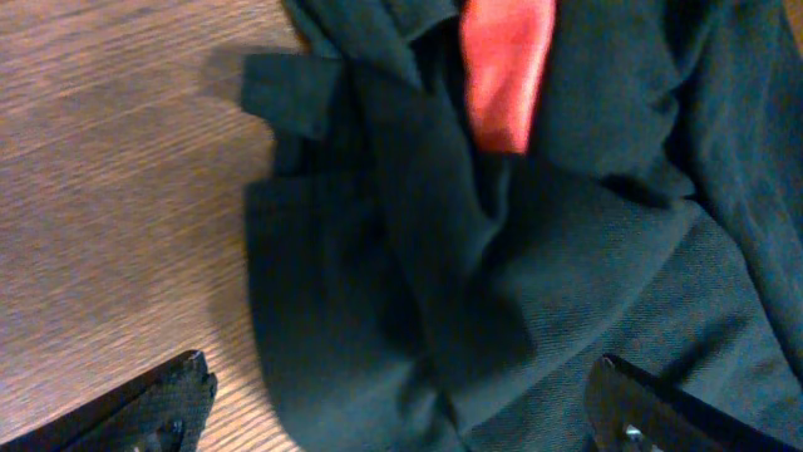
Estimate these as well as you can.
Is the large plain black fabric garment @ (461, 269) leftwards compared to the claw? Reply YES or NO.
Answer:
NO
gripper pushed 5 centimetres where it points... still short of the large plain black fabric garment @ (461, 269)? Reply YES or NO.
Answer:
NO
